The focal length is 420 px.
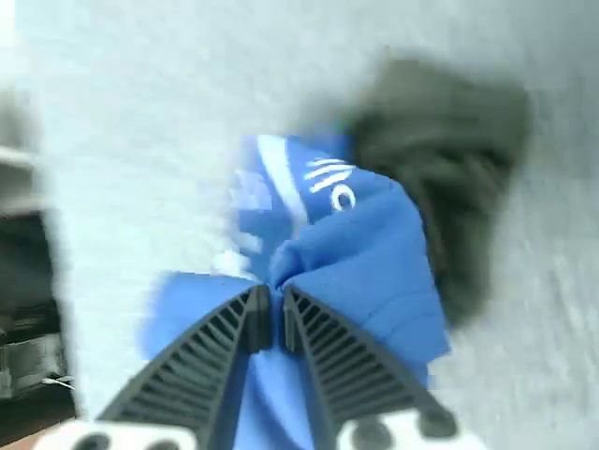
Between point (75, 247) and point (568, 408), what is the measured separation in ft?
1.20

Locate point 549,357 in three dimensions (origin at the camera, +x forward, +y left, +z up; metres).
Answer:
(0.198, -0.117, -0.061)

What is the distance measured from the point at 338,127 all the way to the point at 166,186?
140 millimetres

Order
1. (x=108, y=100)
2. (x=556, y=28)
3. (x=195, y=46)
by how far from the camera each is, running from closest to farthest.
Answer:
(x=556, y=28) < (x=195, y=46) < (x=108, y=100)

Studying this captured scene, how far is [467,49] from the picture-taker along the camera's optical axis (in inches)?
8.00

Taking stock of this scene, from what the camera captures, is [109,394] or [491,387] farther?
[109,394]

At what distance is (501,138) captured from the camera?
7.43 inches

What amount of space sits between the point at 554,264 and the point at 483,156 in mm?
60

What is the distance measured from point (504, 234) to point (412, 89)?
3.27 inches

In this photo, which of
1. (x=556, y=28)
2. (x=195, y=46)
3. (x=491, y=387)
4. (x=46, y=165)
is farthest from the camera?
(x=46, y=165)

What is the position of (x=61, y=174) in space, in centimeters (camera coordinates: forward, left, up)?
(36.8, 20.5, 4.4)

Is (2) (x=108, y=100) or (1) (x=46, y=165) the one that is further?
(1) (x=46, y=165)

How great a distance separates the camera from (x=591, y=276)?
0.19 meters

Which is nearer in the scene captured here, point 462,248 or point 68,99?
point 462,248

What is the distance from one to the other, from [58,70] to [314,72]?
243mm

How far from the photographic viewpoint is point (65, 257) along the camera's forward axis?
373 mm

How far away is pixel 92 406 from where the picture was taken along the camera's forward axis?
1.199 feet

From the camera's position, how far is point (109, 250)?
34.5 cm

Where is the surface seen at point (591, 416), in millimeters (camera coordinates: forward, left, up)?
(190, -133, -86)

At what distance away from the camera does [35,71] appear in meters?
0.37

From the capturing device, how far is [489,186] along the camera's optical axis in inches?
7.52

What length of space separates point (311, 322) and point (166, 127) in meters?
0.23

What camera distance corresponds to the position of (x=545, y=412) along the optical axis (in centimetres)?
20.0
